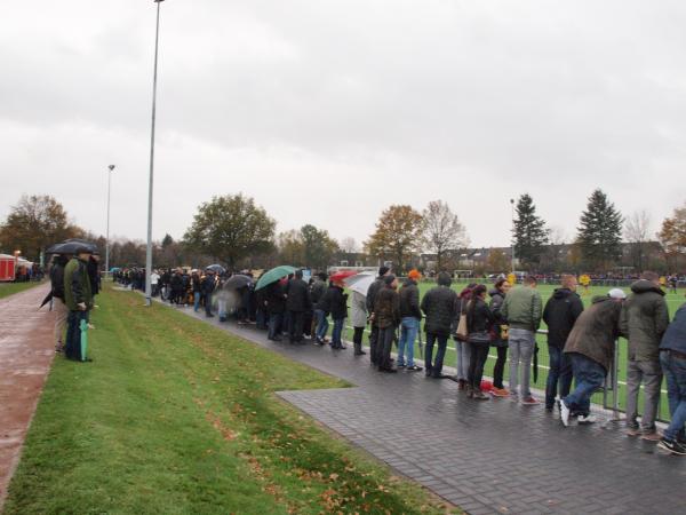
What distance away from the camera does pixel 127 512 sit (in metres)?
4.25

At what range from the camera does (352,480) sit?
17.8 feet

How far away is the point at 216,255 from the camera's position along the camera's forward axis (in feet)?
200

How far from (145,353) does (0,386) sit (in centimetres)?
413

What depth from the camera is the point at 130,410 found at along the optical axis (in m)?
6.95

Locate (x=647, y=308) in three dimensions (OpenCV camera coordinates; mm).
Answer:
(3700, 618, 7074)

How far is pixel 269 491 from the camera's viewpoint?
5.05 metres

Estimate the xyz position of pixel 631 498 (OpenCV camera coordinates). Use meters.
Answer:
(2.52, 2.10, 5.08)

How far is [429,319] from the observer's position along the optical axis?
1077cm

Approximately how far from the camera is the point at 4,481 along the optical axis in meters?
4.66

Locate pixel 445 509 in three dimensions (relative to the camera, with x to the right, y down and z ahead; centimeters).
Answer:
(85, 208, 482)

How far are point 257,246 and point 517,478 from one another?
56.1m

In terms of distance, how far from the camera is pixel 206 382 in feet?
31.6

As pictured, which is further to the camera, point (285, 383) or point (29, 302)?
point (29, 302)

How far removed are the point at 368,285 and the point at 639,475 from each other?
848cm

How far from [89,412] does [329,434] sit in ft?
9.01

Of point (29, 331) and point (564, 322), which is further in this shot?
point (29, 331)

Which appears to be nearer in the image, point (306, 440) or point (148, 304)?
point (306, 440)

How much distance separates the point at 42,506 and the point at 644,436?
20.9ft

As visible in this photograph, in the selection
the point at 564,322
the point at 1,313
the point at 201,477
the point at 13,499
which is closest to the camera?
the point at 13,499

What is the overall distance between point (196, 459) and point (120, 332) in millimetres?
10374

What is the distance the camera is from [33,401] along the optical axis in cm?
712

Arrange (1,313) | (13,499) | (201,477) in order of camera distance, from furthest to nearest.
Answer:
(1,313)
(201,477)
(13,499)
